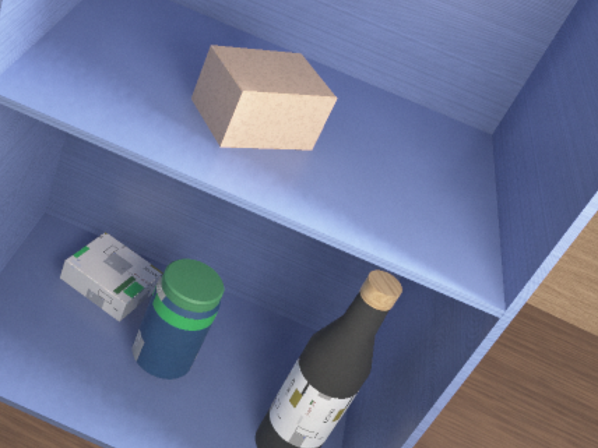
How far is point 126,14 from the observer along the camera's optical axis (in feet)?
2.422

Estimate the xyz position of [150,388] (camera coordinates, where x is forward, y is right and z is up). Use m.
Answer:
(0.832, -0.147, -0.164)

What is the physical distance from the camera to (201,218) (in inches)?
36.68

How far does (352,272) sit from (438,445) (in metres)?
0.205

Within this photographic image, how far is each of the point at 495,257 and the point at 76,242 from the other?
0.493 metres

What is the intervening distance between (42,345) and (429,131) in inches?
16.74

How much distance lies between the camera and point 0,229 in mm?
788

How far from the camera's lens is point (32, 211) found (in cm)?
89.6

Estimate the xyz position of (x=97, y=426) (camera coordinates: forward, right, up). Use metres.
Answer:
(0.773, -0.187, -0.189)

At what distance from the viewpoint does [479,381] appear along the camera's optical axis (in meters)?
1.054

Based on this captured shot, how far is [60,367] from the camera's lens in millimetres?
806

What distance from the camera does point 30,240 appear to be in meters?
0.918

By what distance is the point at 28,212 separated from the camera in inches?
34.58

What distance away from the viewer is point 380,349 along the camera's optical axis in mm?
889

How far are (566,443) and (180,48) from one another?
64.9 centimetres

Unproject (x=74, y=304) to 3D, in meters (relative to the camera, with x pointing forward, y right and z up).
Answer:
(0.874, -0.236, -0.087)
